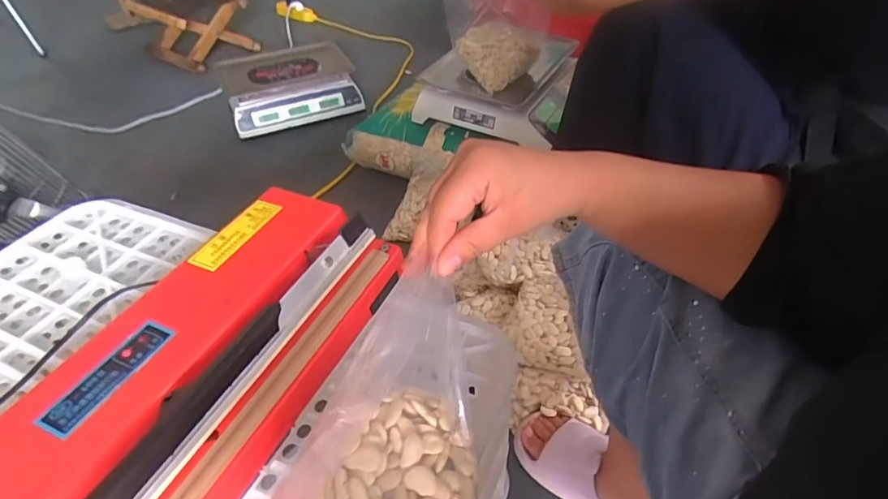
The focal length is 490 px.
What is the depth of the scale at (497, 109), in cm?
105.8
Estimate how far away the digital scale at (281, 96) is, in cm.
138.0
